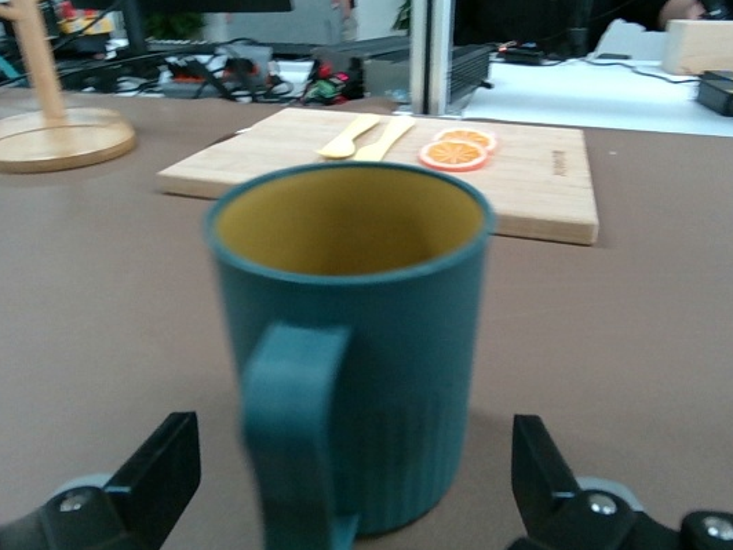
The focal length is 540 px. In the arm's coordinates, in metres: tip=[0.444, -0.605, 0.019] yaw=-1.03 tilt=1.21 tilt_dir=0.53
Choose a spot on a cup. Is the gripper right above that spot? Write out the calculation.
Cup: at (398, 320)
Going straight down, the gripper lands at: (357, 501)
Offset right in the picture ≈ 0.011 m
Offset up in the picture ≈ -0.014 m (measured in the arm's xy plane; from this camera angle, the point appears above the landing spot)
Picture right, in the arm's axes = (cos(yaw), sin(yaw)) = (cos(-1.03), sin(-1.03)) = (0.515, -0.857)
Picture up, in the arm's axes = (-sin(yaw), cos(yaw)) = (0.857, 0.515)
Move = offset right * picture right + offset up * picture up = 0.011 * (0.515, -0.857) + (-0.014) * (0.857, 0.515) = (-0.006, -0.017) m
Target = tip + move = (0.444, -0.605) + (-0.006, -0.017) = (0.438, -0.622) m
Distance to move = sqrt((-0.006)^2 + (-0.017)^2) = 0.018 m
Lined up (within 0.02 m)? 0.018 < 0.02, so yes
